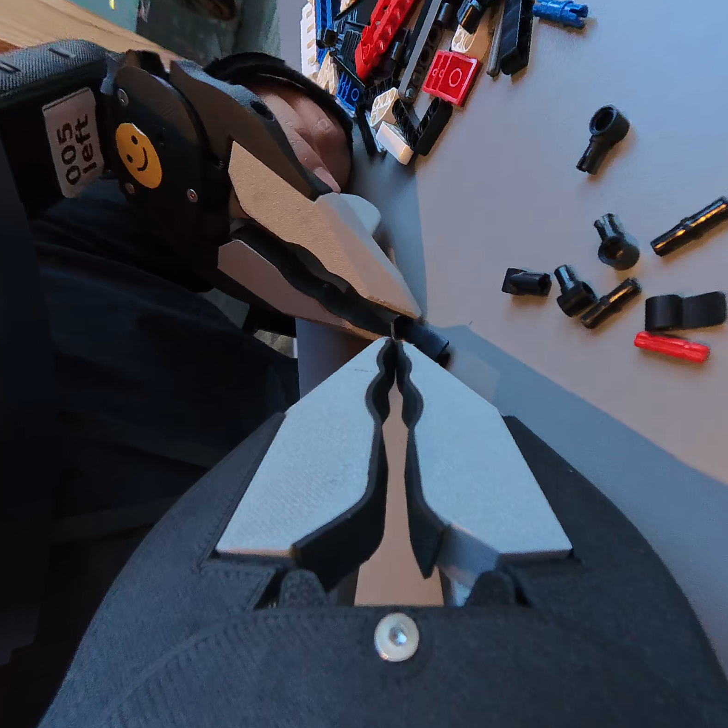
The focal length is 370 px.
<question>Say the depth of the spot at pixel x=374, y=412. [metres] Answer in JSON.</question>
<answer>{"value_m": 0.098}</answer>
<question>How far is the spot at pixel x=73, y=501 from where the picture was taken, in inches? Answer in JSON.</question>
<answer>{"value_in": 10.7}</answer>
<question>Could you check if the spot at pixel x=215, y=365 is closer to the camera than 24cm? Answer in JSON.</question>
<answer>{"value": false}</answer>
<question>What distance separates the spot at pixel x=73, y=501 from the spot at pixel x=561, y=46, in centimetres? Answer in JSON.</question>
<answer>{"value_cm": 36.4}</answer>
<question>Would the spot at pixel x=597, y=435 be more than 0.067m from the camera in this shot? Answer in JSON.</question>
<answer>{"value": true}</answer>
